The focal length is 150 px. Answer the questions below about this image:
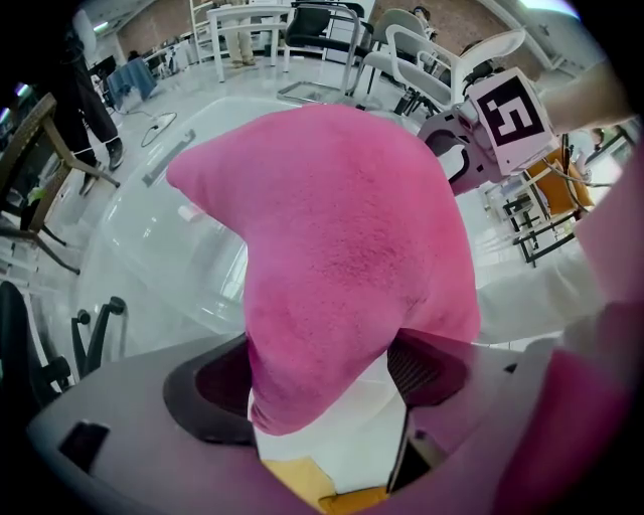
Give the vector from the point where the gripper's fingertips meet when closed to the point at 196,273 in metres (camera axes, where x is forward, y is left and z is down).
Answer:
(0.273, 0.395, -0.001)

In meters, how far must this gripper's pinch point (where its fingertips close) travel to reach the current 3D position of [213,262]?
0.45

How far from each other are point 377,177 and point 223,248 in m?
0.49

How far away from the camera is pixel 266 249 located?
6.1 centimetres

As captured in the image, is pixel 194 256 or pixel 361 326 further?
pixel 194 256

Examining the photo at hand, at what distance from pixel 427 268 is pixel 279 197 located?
2.73 inches

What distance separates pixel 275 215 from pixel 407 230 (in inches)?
2.06

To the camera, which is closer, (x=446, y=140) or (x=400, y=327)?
(x=400, y=327)

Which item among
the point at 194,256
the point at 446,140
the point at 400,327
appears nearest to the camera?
the point at 400,327

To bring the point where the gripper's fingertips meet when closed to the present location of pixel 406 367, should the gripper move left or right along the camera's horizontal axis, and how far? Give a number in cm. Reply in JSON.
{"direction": "right", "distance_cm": 3.2}

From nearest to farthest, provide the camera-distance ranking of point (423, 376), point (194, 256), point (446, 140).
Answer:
1. point (423, 376)
2. point (446, 140)
3. point (194, 256)

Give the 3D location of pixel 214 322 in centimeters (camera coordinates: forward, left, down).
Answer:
(35.4, 30.7, 18.8)

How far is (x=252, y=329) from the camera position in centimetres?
6.1

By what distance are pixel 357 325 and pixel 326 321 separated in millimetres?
13

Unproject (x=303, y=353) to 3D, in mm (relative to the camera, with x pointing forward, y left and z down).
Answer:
(56, 8, 40)

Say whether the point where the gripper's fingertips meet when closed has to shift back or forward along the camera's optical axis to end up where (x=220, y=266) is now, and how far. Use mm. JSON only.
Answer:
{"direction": "forward", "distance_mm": 293}

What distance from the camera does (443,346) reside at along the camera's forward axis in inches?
1.80

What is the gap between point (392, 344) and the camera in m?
0.07

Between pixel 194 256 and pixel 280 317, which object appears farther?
pixel 194 256

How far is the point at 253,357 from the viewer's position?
6.1cm

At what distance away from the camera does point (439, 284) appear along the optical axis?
0.07 m

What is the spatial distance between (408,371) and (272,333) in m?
0.07

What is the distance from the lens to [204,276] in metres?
0.39

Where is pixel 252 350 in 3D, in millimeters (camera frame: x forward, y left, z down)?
(61, 34, 45)

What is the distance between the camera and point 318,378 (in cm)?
5.7

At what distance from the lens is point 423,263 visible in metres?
0.06

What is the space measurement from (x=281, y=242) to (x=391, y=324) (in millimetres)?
59
